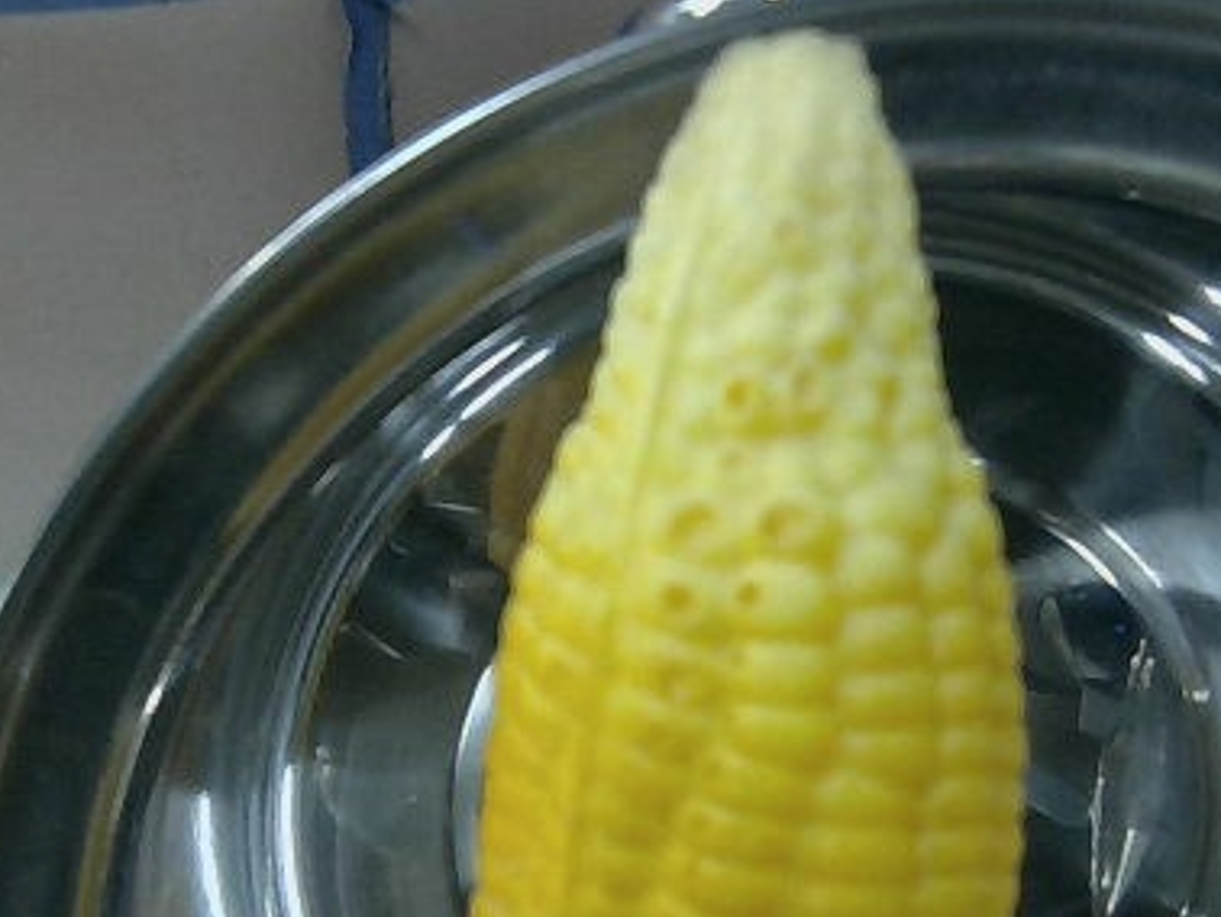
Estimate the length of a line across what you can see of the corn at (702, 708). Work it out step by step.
Real size ≈ 4.0 cm
Endpoints: (498, 696), (1020, 727)
Size in the image = sqrt((1020 - 498)^2 + (727 - 696)^2) = 523 px
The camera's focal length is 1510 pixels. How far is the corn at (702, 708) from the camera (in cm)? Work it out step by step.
Depth = focal length * real size / size in the image = 1510 * 4.0 / 523 = 11.5 cm
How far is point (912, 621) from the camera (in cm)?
10.6
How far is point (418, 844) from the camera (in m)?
0.244
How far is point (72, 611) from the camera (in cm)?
16.6
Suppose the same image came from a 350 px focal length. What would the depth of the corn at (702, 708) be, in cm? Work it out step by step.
Depth = focal length * real size / size in the image = 350 * 4.0 / 523 = 2.7 cm
